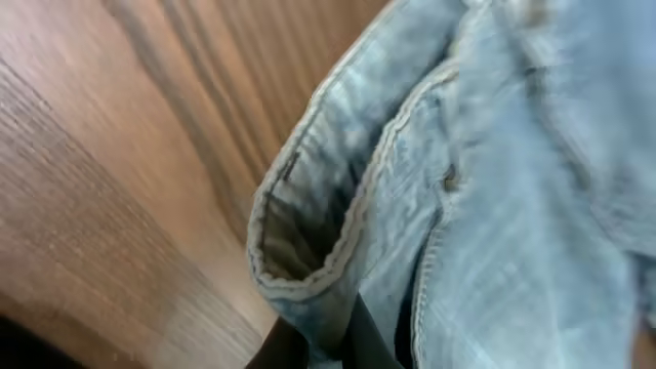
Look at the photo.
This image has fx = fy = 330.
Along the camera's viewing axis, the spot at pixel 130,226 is 0.154 m out.
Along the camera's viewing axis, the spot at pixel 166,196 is 0.153 m out.
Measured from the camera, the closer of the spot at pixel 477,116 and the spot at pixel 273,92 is the spot at pixel 273,92.
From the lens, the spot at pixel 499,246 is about 0.216 m away.
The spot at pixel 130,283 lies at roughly 0.166 m from the camera.
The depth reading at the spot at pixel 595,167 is 0.221 m.
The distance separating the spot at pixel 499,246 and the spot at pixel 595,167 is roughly 0.085 m.
